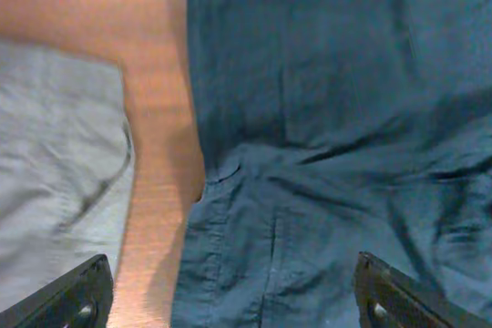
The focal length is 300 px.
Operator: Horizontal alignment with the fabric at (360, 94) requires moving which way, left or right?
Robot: I'm going with right.
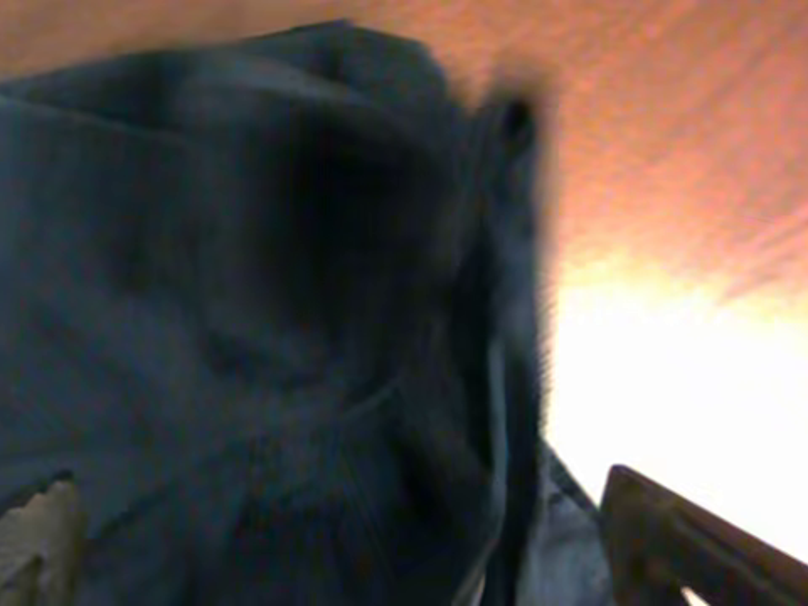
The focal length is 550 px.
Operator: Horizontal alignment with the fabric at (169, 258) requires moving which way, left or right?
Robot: I'm going with left.
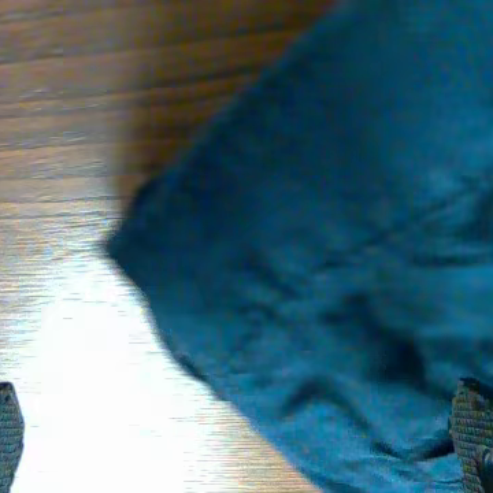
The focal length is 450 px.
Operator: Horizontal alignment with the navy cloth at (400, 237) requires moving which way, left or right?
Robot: I'm going with right.
